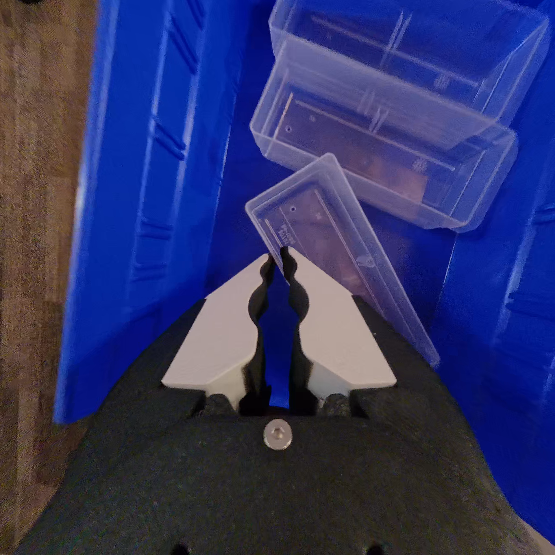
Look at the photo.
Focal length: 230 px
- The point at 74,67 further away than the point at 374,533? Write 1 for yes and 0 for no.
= 1
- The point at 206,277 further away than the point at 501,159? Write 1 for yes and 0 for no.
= 1
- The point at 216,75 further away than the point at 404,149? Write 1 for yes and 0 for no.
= 0
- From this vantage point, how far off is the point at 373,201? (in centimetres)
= 16.4
